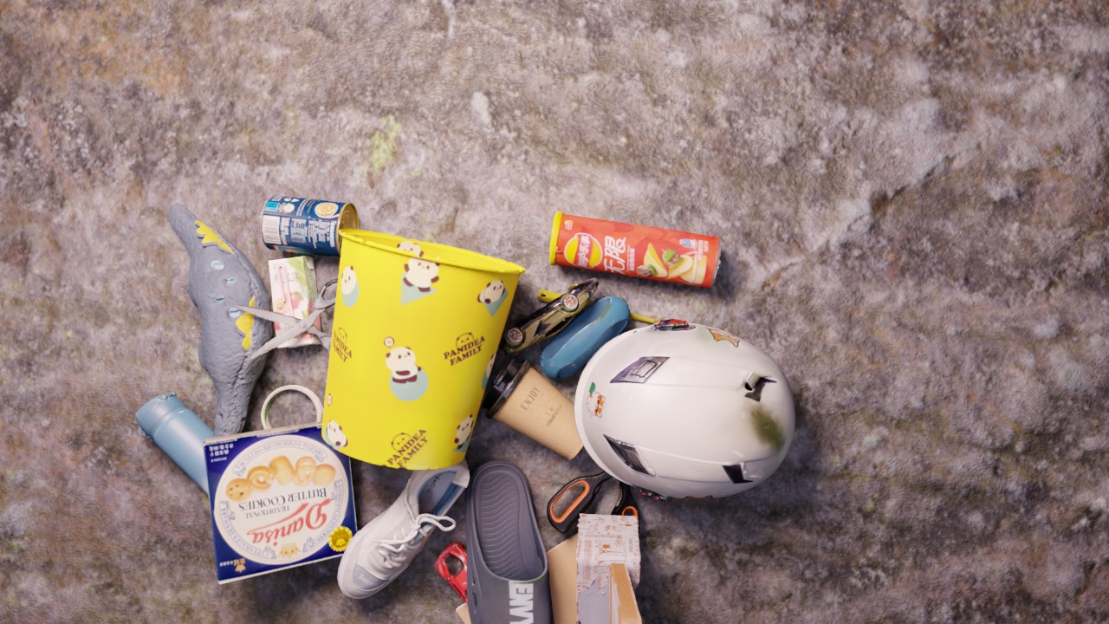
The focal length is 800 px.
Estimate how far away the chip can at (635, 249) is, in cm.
103.3
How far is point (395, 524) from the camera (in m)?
0.996
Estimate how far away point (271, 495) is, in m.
1.026
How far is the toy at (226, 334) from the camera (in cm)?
107.5
